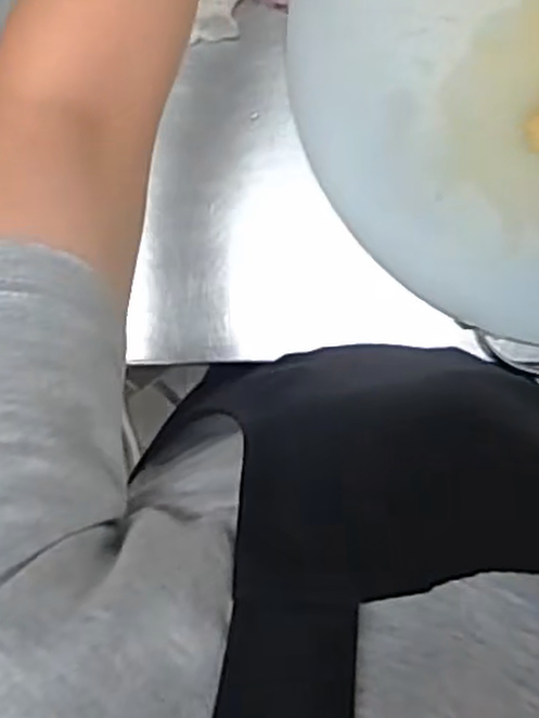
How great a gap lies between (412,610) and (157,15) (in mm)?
238

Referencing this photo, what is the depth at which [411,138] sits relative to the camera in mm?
462

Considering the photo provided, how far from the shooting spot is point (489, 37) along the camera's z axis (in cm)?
45.1

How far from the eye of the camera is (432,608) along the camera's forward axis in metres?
0.211

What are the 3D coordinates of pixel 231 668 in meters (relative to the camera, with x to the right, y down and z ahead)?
(-0.007, 0.065, 0.189)

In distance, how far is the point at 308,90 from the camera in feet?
1.538

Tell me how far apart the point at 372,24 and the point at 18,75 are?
25.1 centimetres

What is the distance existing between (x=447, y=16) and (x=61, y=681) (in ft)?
1.380

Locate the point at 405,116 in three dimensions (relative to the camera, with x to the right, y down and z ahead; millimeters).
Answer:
(82, -149, 459)

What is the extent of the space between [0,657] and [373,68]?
0.389 m

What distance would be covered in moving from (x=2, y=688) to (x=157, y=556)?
0.044m

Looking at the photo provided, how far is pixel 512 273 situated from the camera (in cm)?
46.9

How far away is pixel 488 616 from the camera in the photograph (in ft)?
0.706

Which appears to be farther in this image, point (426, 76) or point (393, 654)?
point (426, 76)

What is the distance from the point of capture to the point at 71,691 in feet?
0.556

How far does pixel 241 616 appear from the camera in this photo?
198mm

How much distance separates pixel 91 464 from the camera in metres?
0.222

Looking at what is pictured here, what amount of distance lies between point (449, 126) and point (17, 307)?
1.028 feet

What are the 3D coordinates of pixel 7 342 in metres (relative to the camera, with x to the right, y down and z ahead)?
(-0.068, -0.006, 0.223)
